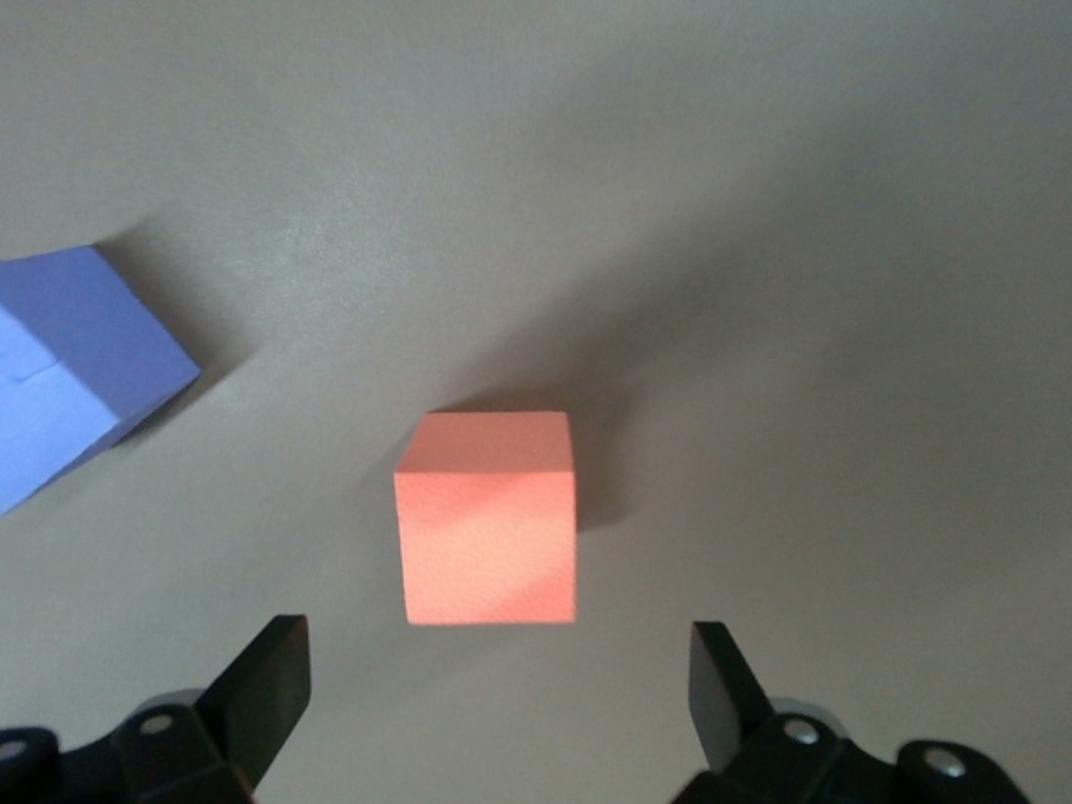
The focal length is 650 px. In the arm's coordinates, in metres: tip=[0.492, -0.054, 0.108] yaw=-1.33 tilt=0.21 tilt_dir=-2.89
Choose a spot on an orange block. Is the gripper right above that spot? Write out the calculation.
Orange block: pixel (486, 494)
Spot straight below the gripper: (509, 547)
Offset right in the image ≈ -0.006 m
Offset up in the image ≈ 0.020 m
Image right, in the arm's axes = (cos(yaw), sin(yaw)) = (cos(-1.33), sin(-1.33)) = (0.238, -0.971)
Image up, in the arm's axes = (-sin(yaw), cos(yaw)) = (0.971, 0.238)
Move = offset right * image right + offset up * image up = -0.006 * (0.238, -0.971) + 0.020 * (0.971, 0.238) = (0.018, 0.011) m
New position = tip + move = (0.492, -0.054) + (0.018, 0.011) = (0.510, -0.043) m
Length of the move = sqrt(0.018^2 + 0.011^2) = 0.021 m
Lined up (within 0.02 m)? 0.021 >= 0.02, so no
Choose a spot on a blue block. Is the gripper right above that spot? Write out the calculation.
Blue block: pixel (91, 364)
Spot straight below the gripper: (509, 547)
Offset right in the image ≈ -0.135 m
Offset up in the image ≈ 0.063 m
Image right, in the arm's axes = (cos(yaw), sin(yaw)) = (cos(-1.33), sin(-1.33)) = (0.238, -0.971)
Image up, in the arm's axes = (-sin(yaw), cos(yaw)) = (0.971, 0.238)
Move = offset right * image right + offset up * image up = -0.135 * (0.238, -0.971) + 0.063 * (0.971, 0.238) = (0.029, 0.146) m
New position = tip + move = (0.492, -0.054) + (0.029, 0.146) = (0.521, 0.092) m
Length of the move = sqrt(0.029^2 + 0.146^2) = 0.149 m
Lined up (within 0.02 m)? 0.149 >= 0.02, so no
